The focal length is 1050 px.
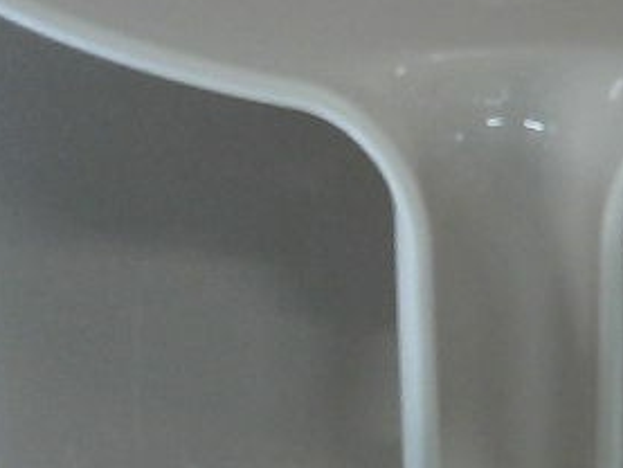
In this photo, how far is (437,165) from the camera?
157mm

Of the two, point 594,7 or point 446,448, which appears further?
point 594,7

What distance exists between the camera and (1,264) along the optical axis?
219mm

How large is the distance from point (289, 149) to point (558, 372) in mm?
76

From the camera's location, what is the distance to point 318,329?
218mm

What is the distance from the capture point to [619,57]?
6.07 inches

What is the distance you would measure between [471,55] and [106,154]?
80mm

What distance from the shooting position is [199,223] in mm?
212

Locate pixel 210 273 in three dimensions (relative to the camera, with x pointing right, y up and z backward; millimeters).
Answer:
(-20, -8, -216)

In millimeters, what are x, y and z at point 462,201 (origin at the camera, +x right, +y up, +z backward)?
(23, 5, -158)

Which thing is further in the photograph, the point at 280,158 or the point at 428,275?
the point at 280,158

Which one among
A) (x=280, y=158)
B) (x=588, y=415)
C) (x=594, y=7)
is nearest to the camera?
(x=588, y=415)

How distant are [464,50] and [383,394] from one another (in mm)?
86

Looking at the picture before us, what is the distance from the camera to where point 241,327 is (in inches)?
8.64

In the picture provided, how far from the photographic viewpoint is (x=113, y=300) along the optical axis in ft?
0.722

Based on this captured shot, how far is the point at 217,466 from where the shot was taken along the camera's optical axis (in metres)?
0.232

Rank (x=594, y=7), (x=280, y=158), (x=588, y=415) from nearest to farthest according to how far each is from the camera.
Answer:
(x=588, y=415) → (x=594, y=7) → (x=280, y=158)

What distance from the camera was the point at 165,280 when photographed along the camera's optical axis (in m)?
0.217

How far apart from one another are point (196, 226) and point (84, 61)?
0.121ft

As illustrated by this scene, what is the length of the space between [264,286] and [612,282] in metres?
0.089

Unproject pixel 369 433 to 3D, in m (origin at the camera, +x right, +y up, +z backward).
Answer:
(0.013, -0.043, -0.226)

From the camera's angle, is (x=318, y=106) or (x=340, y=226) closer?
(x=318, y=106)
